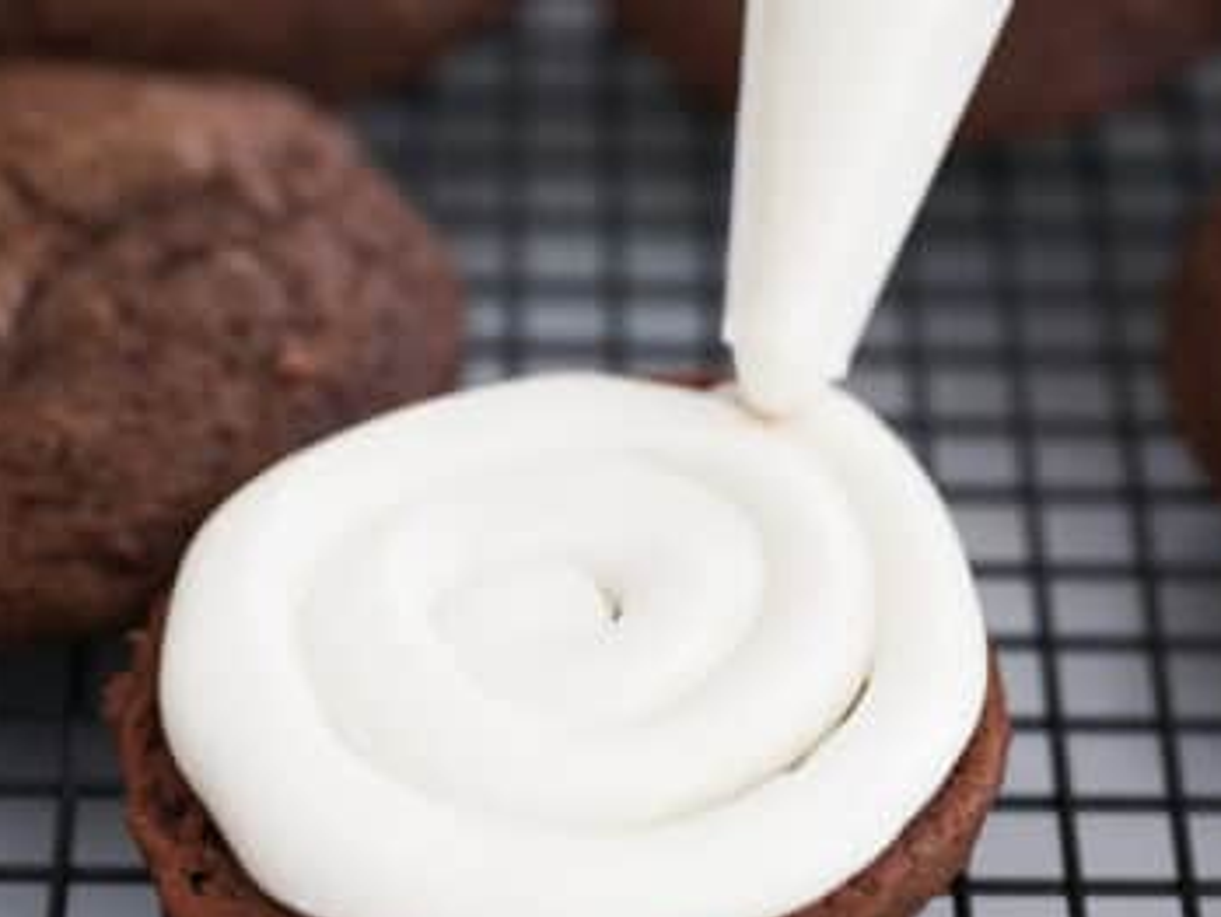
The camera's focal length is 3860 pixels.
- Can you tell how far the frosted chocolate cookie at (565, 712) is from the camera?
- 30.1 centimetres.
